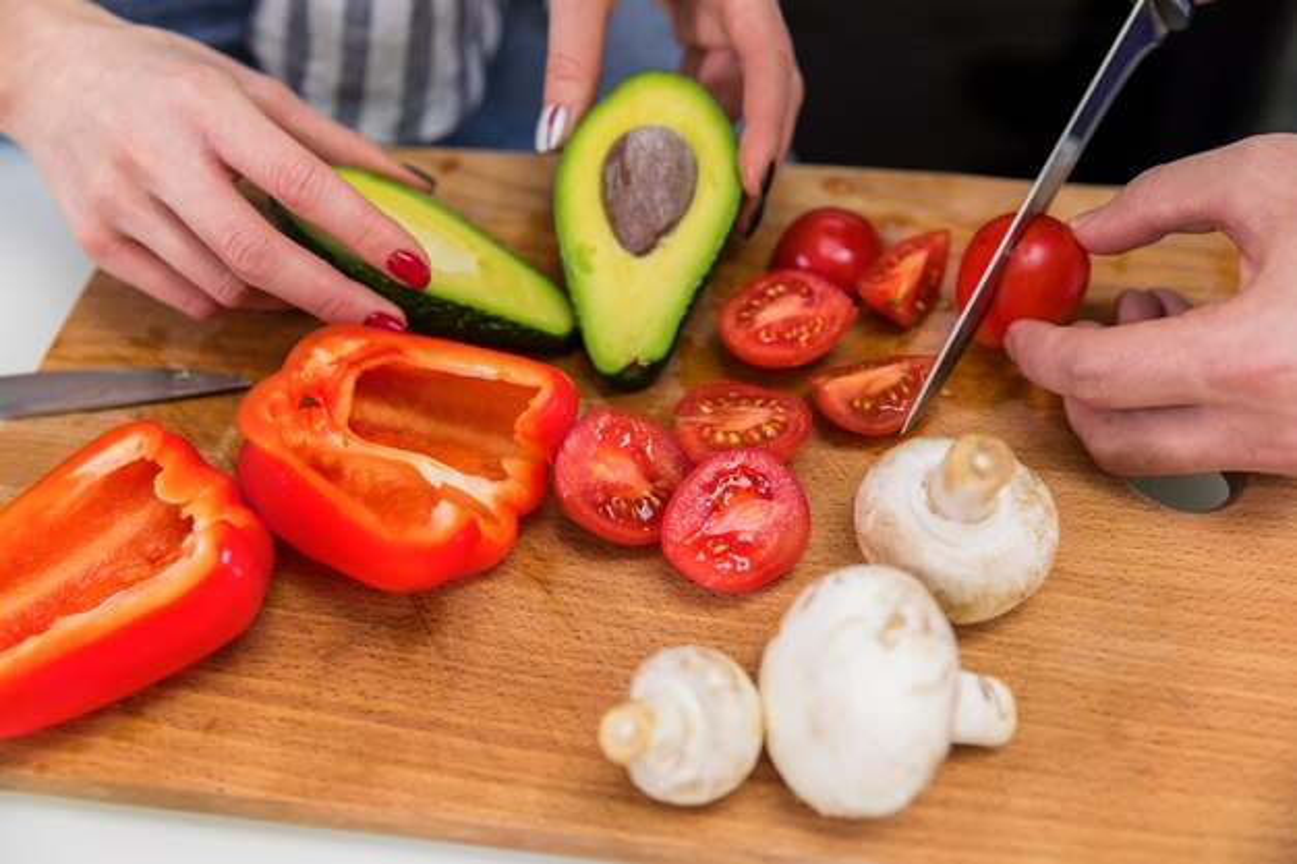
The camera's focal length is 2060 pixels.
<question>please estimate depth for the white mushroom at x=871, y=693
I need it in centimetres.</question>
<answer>~50.9 cm</answer>
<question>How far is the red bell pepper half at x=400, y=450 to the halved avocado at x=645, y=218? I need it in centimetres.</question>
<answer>~11.4 cm</answer>
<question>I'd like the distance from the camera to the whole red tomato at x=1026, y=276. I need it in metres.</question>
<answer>~0.634 m</answer>
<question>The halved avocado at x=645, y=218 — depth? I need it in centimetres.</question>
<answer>~64.9 cm</answer>
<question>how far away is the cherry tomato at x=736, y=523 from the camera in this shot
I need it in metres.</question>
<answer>~0.579 m</answer>
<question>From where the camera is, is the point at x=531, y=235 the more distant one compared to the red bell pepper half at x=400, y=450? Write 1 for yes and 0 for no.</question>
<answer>1</answer>
